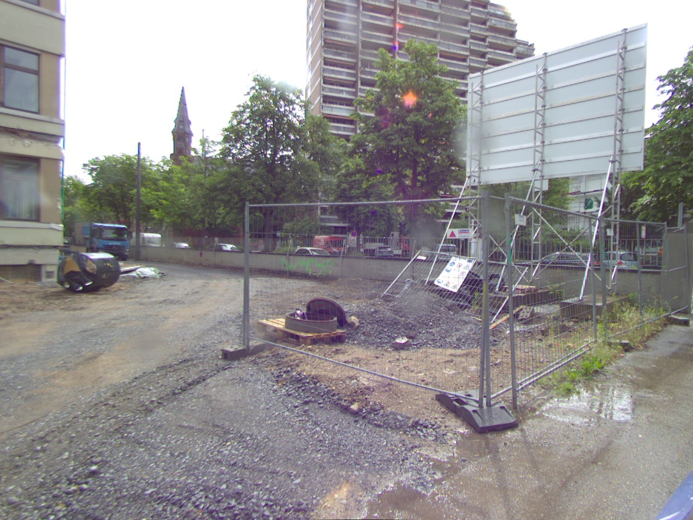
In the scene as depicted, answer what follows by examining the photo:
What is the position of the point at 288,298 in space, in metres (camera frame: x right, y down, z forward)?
(-1.54, 0.99, 11.60)

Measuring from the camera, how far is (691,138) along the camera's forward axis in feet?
75.7

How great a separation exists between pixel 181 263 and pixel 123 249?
8.32 metres

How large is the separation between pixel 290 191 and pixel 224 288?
1322 centimetres

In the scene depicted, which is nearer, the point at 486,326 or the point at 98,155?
the point at 486,326

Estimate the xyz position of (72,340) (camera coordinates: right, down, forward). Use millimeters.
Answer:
(-4185, 1180, 6761)

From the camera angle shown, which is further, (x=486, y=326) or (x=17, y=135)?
(x=17, y=135)

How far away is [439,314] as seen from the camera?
25.8ft

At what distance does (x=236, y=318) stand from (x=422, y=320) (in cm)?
381

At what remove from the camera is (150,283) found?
16.2 meters

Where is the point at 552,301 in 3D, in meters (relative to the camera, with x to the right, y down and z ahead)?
(5.54, 1.07, 11.33)

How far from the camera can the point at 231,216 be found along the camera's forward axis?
64169 millimetres

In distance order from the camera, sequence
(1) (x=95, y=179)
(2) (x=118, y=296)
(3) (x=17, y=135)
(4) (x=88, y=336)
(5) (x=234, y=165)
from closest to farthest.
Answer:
1. (4) (x=88, y=336)
2. (2) (x=118, y=296)
3. (3) (x=17, y=135)
4. (5) (x=234, y=165)
5. (1) (x=95, y=179)

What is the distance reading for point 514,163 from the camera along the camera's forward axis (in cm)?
1266

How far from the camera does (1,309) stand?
950 centimetres

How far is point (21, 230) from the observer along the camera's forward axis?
58.1 ft

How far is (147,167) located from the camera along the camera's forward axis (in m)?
51.3

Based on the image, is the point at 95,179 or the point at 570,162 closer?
the point at 570,162

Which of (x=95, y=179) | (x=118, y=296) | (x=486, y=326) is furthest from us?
(x=95, y=179)

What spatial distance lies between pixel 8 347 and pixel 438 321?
658cm

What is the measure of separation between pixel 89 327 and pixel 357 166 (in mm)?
15358

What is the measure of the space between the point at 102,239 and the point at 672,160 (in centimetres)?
3985

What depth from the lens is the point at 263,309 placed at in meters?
10.1
